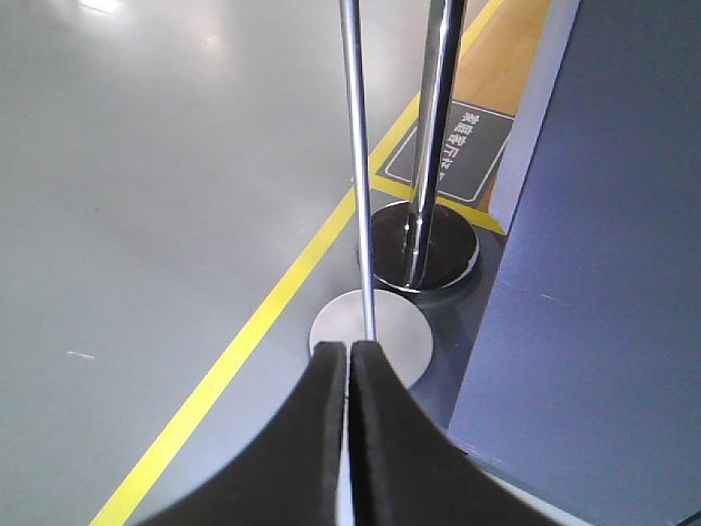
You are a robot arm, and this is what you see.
Depth estimate for the fridge @ [596, 274], please.
=> about 2.0 ft
Give me the range from the camera to the surface at [308, 80].
=> about 6.0 ft
Is the gap between the camera and the surface at [83, 410] smaller than 7 ft? Yes or no?
=> yes
Taking the chrome barrier post @ [432, 130] as the reference, how far behind it is the surface at [263, 34] in depth?
=> about 3.4 ft
From the camera, how far is the grey floor @ [127, 195]?
=> about 5.0 ft
